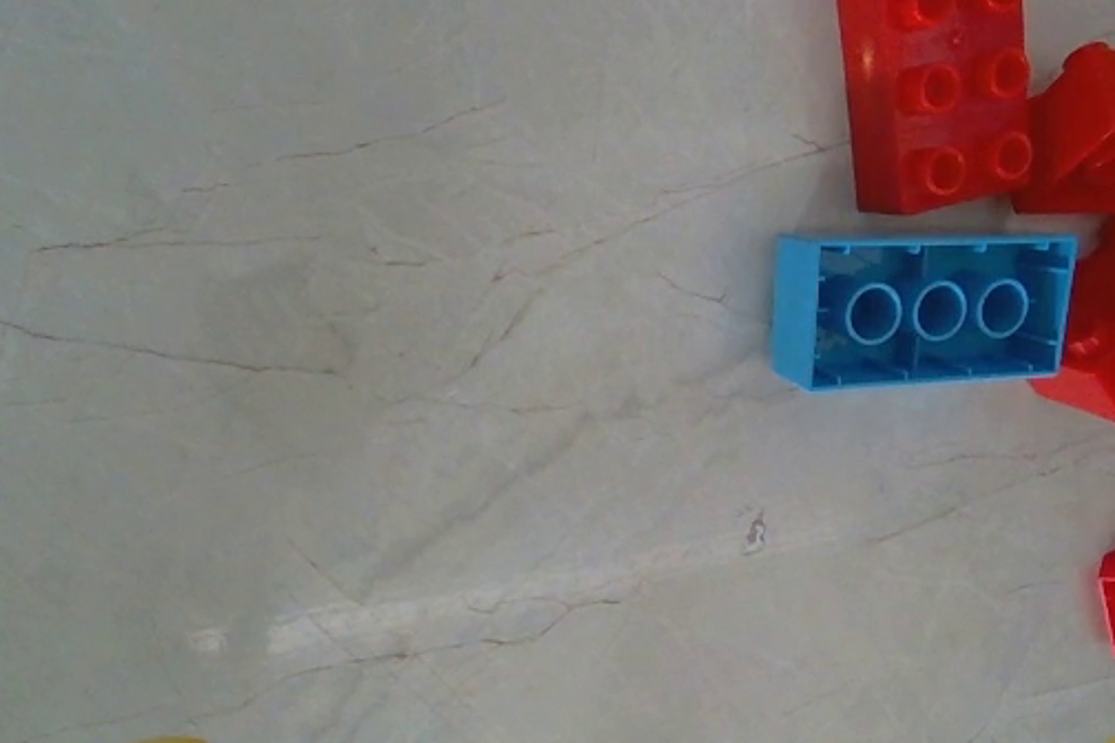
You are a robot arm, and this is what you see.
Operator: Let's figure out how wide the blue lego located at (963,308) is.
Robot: About 3.1 centimeters.
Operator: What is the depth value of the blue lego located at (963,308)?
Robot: About 18.8 centimeters.
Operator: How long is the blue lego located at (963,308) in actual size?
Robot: About 6.6 centimeters.
